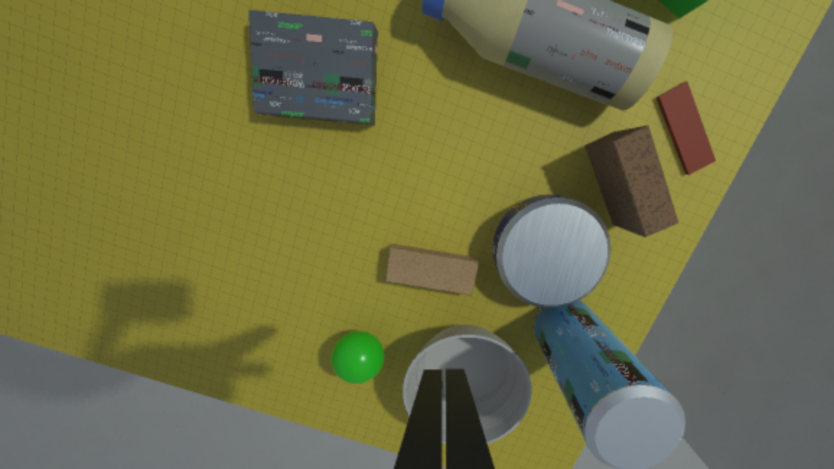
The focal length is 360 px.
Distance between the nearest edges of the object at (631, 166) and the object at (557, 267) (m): 0.015 meters
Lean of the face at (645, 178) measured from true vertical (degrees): 90 deg
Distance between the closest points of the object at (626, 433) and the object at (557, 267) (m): 0.004 meters
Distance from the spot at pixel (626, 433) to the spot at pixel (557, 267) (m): 0.117 meters
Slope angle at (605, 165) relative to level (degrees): 90 deg
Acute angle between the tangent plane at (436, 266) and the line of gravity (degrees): 90 deg
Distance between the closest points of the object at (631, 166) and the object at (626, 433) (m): 0.067 meters
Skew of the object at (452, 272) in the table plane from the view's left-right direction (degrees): 8 deg
